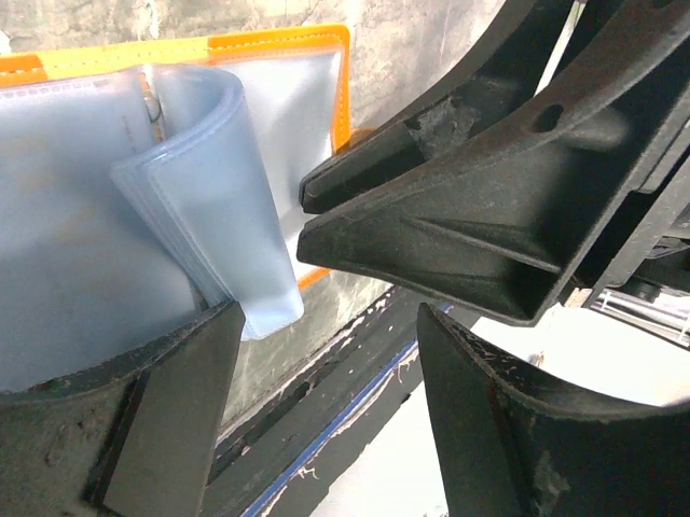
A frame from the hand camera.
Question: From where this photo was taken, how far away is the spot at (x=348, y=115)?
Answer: ~180 millimeters.

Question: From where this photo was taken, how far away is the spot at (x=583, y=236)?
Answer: ~115 millimeters.

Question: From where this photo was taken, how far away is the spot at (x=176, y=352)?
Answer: ~95 millimeters.

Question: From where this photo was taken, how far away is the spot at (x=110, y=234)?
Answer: ~112 millimeters.

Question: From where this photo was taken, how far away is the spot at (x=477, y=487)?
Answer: ~82 millimeters.

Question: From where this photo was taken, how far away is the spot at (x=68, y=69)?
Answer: ~100 millimeters.

